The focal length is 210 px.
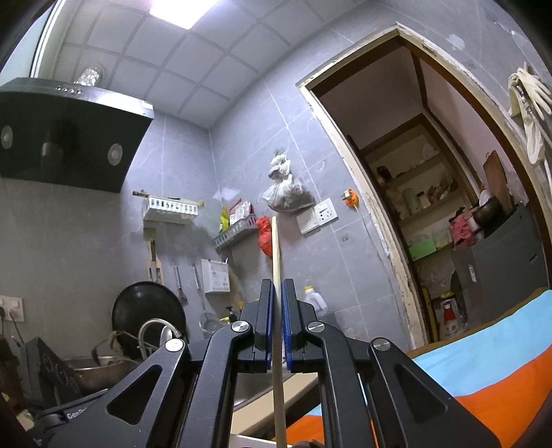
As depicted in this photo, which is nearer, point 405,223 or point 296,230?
point 296,230

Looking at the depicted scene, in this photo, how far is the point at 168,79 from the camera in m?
0.962

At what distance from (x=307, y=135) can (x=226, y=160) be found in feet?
1.937

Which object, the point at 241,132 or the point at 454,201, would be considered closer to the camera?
the point at 241,132

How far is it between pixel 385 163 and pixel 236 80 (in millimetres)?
1597

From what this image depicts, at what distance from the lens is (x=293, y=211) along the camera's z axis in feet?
2.865

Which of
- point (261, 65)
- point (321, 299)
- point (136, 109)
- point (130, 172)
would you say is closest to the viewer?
point (136, 109)

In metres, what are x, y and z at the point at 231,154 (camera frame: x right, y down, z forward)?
(-0.267, -0.475, 1.253)

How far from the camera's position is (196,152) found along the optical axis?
1283 millimetres

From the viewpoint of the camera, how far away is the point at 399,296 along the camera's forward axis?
61.3 centimetres

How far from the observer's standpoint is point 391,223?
0.710 metres

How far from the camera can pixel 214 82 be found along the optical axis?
1121 millimetres

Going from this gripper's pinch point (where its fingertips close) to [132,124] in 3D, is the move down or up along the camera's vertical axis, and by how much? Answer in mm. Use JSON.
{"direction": "up", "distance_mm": 375}

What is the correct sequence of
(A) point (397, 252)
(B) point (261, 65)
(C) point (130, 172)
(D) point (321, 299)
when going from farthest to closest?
(B) point (261, 65), (C) point (130, 172), (D) point (321, 299), (A) point (397, 252)

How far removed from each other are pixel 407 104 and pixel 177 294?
2427 mm

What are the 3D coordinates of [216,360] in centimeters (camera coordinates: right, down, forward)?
(-2.0, 4.4, 6.0)

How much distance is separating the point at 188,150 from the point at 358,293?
4.136 ft

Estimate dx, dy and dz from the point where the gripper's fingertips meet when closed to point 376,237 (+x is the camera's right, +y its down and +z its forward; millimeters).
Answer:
(362, -10, 561)

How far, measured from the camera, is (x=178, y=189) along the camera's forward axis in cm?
105.8

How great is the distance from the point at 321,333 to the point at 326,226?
2.497ft

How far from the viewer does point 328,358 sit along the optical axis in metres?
0.061

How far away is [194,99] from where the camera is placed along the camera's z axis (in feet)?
3.902

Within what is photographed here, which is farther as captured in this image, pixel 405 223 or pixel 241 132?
pixel 405 223

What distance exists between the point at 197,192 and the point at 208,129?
668mm

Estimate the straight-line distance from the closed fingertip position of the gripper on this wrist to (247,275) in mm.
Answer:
963

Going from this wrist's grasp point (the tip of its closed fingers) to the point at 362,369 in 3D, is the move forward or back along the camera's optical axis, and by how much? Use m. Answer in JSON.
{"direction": "back", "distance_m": 0.068}

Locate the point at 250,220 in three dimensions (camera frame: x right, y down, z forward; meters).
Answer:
(-0.109, -0.045, 0.991)
